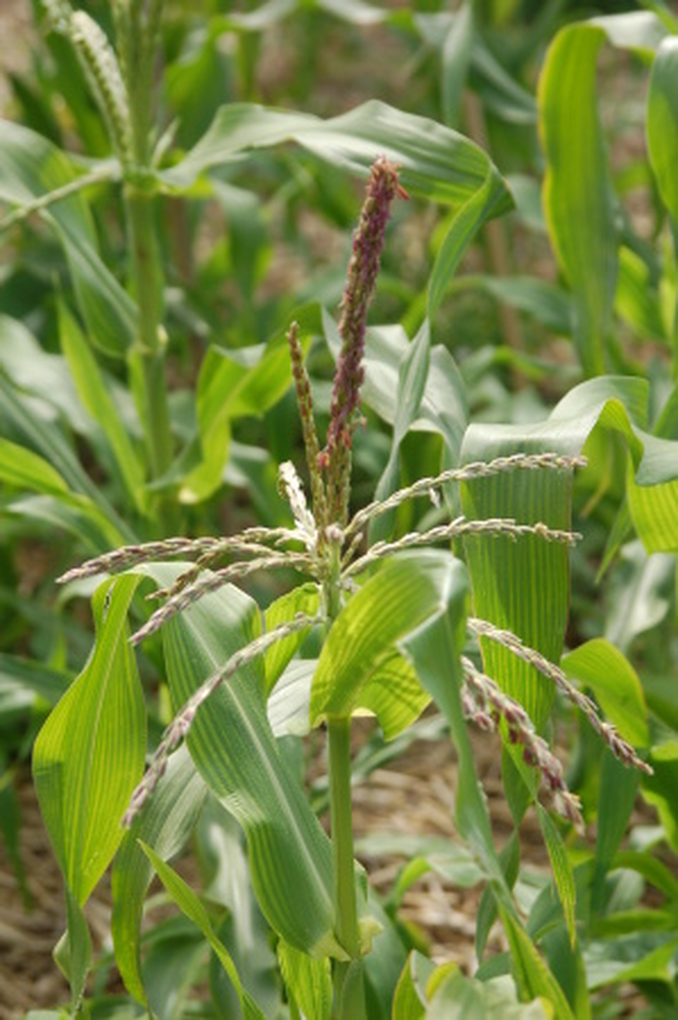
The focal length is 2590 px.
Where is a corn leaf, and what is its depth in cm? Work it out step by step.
Position in the image: (94, 765)
Endpoints: (75, 1000), (116, 583)
Size in the image = sqrt((116 - 75)**2 + (1000 - 583)**2) = 419 px
Physical size ~ 24.0 cm
Distance from the camera = focal length * physical size / size in the image = 2590 * 24.0 / 419 = 148.4 cm
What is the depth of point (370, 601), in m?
1.329
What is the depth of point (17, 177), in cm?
196.2
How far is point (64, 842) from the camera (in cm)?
148.4
